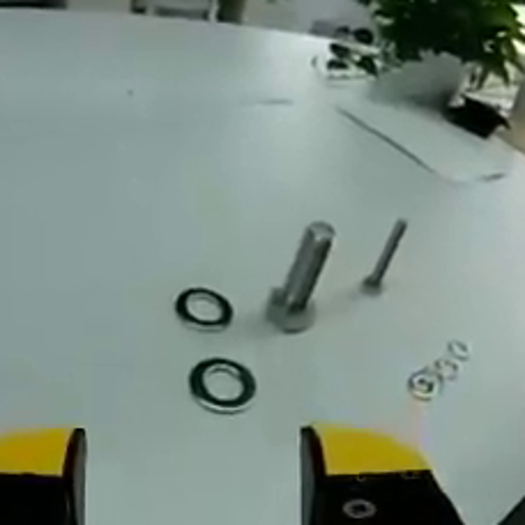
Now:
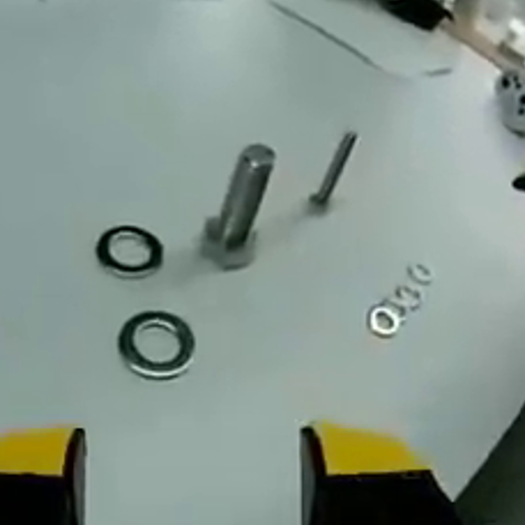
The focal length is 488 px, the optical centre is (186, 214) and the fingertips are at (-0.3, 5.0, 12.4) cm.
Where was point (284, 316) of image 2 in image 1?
[335, 374]
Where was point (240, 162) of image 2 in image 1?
[305, 236]
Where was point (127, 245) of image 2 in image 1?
[202, 303]
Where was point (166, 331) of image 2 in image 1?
[231, 375]
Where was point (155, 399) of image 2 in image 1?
[218, 430]
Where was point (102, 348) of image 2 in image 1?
[174, 385]
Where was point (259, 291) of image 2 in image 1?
[315, 351]
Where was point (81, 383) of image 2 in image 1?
[151, 412]
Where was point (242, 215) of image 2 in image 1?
[304, 282]
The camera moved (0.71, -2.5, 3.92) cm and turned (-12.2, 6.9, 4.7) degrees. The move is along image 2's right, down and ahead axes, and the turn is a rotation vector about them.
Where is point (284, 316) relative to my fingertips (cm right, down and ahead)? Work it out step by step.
Same point in image 1: (335, 374)
Lens distortion: too large to triangulate
Estimated depth ≈ 25.2 cm
Right of the camera ≈ 5.2 cm
Down from the camera ≈ 5.4 cm
Offset = (right, down, depth) - fingertips = (5.2, 5.4, 25.2) - (-0.3, 5.0, 12.4) = (5.5, 0.4, 12.8) cm
Is that point where the fingertips would close? no
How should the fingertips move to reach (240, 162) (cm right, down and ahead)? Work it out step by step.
Same point in image 1: (305, 236)
Lens distortion: small
Corrected for the turn = (305, 236) rotated by (12.2, -6.9, -4.7) degrees = (243, 125)
Shift in y = 125 - 162 = -37 px
Pixels from centre = 125 - 214 = -89 px
Depth = (focal length * move down - pixels from centre * move ahead) / shift = (488 * (-2.5) - (-89) * 3.92) / (-37) = (-1220 - (-348.88)) / (-37) = -871.12 / (-37) = 23.5 cm
Right of the camera = (x - centre x) * depth / focal length = (240 - 186) * 23.5 / 488 = 2.6 cm
Down from the camera = (y - centre y) * depth / focal length = (162 - 214) * 23.5 / 488 = -2.5 cm
Offset = (right, down, depth) - fingertips = (2.6, -2.5, 23.5) - (-0.3, 5.0, 12.4) = (2.9, -7.5, 11.1) cm
Is that point where the fingertips would close? no
